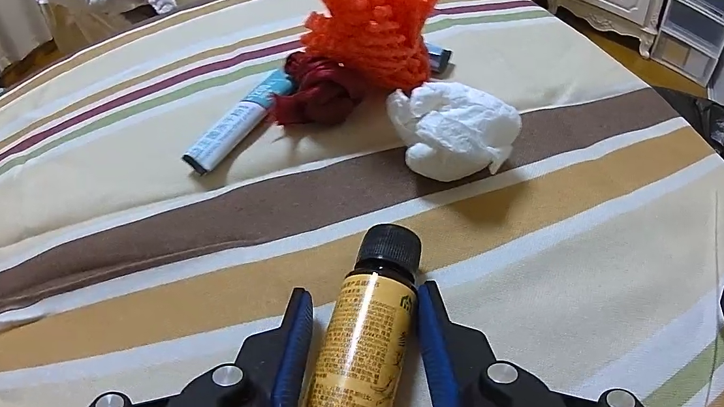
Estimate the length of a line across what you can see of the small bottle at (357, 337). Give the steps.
Actual span ≈ 2.2 cm
Endpoints: (325, 330), (404, 349)
Apparent span = sqrt((404 - 325)^2 + (349 - 330)^2) = 81 px
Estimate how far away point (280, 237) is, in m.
0.15
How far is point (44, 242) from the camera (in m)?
0.15
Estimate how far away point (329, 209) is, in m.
0.15
